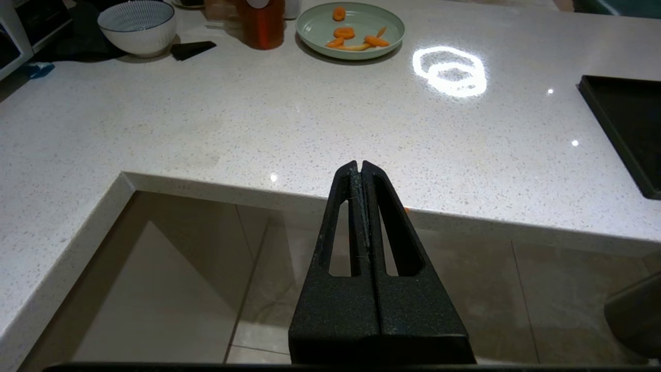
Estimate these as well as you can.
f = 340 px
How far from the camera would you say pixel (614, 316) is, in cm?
113.9
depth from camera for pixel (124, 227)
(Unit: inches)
17.7
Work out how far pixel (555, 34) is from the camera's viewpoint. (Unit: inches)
26.7
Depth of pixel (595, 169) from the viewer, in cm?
43.5
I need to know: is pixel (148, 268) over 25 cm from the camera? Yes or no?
Yes.
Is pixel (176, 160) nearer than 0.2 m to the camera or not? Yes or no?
No.
